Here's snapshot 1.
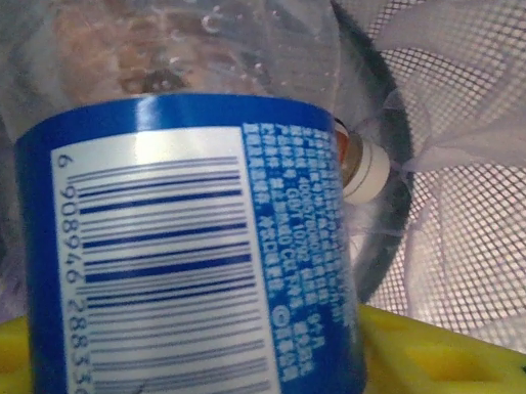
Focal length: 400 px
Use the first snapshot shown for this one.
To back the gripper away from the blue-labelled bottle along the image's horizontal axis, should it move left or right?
right
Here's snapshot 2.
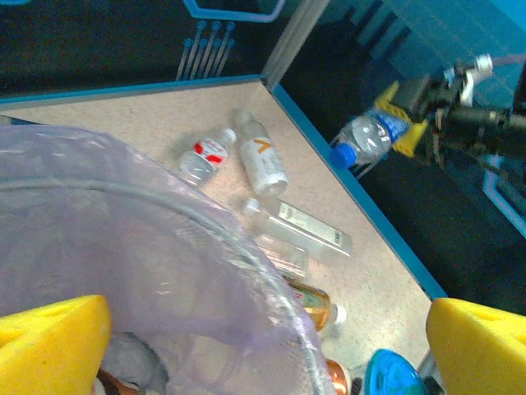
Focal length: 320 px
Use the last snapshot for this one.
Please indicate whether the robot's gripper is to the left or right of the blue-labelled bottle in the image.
left
